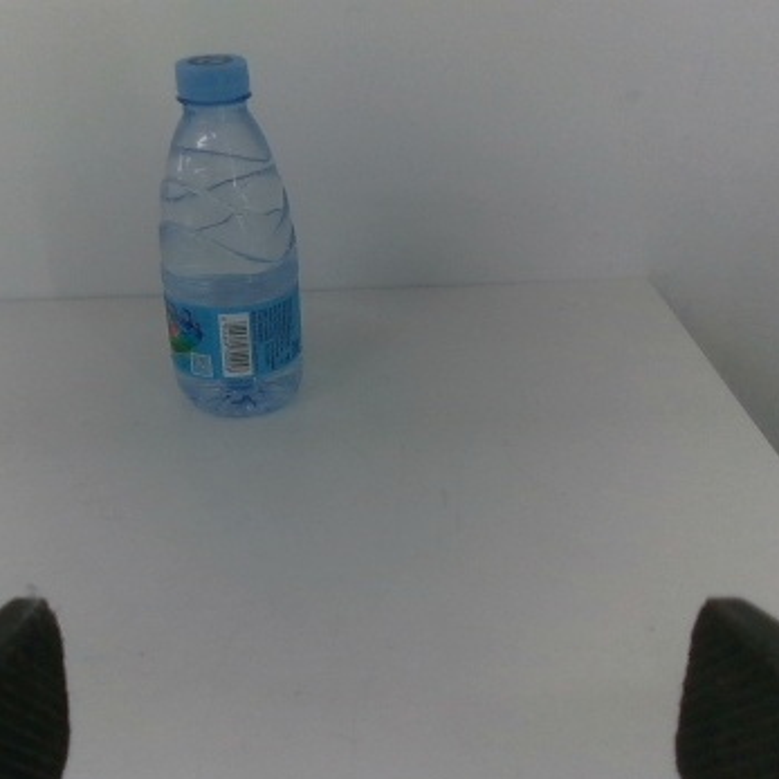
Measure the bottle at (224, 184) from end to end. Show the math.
Physical span ≈ 16.5 cm
Edges: (217, 57), (238, 413)
Apparent span = sqrt((238 - 217)^2 + (413 - 57)^2) = 357 px
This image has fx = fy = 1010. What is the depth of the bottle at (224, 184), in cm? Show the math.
Depth = focal length * physical span / apparent span = 1010 * 16.5 / 357 = 46.7 cm
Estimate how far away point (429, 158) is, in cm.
59.9
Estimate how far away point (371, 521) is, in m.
0.425
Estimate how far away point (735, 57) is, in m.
0.573
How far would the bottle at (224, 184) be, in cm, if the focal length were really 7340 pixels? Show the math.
Depth = focal length * physical span / apparent span = 7340 * 16.5 / 357 = 339.2 cm
